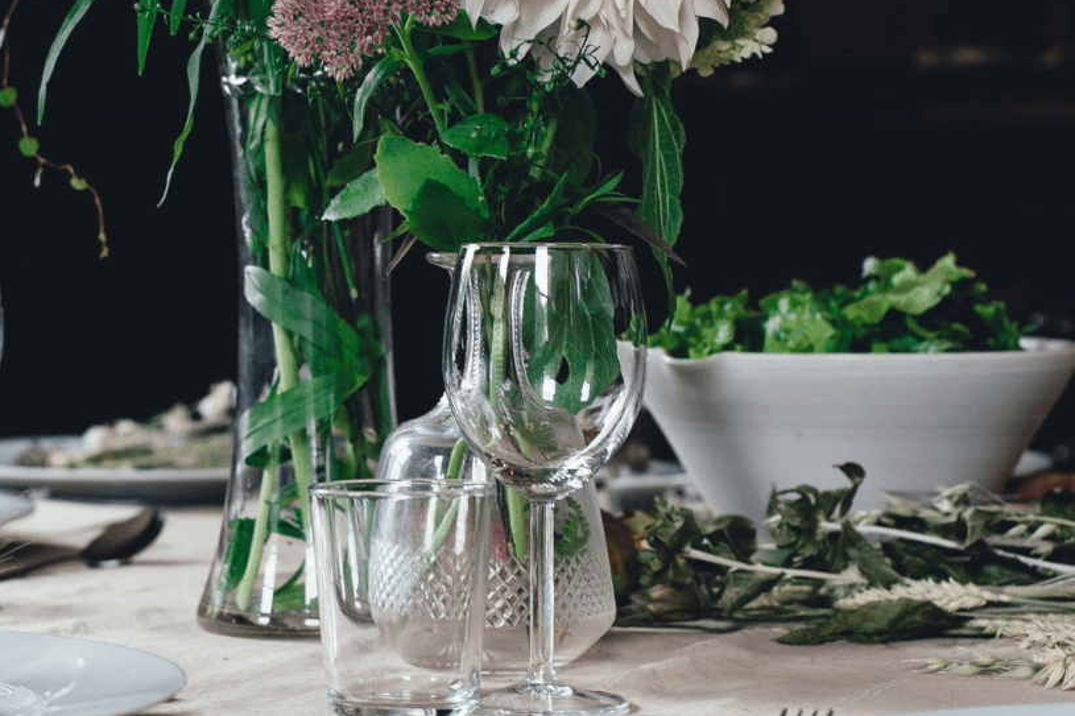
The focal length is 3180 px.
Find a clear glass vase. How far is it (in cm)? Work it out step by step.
Location: (296, 355)
Edges: (280, 632), (311, 92)
Apparent size = sqrt((311 - 280)**2 + (632 - 92)**2) = 541 px
Physical size ~ 24.8 cm
Distance = focal length * physical size / apparent size = 3180 * 24.8 / 541 = 145.8 cm
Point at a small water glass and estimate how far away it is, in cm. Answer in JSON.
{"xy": [402, 596], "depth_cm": 125.1}
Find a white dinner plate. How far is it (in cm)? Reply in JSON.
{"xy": [81, 479], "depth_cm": 197.4}
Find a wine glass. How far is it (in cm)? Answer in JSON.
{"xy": [544, 408], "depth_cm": 126.6}
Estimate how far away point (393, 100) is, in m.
1.422
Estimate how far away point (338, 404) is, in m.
1.442
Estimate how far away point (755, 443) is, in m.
1.621
